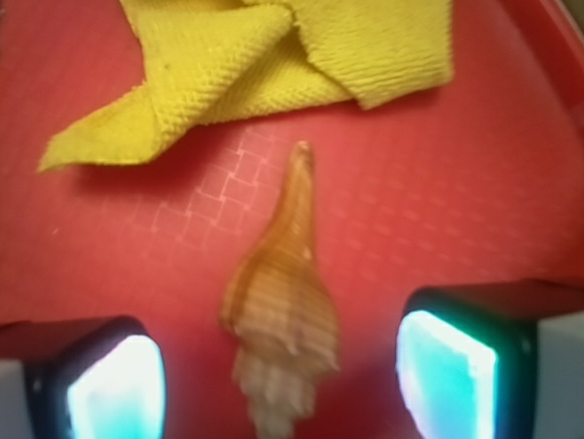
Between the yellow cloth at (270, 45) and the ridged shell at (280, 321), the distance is 0.076 metres.
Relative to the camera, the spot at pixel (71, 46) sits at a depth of 0.105 metres.
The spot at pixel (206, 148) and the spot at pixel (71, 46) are 0.060 metres apart.
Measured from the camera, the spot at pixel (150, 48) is 0.083 metres away.
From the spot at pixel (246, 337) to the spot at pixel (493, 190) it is 0.105 metres.
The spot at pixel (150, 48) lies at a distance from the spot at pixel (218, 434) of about 0.112 metres.
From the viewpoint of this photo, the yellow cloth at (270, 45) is 0.093 metres away.
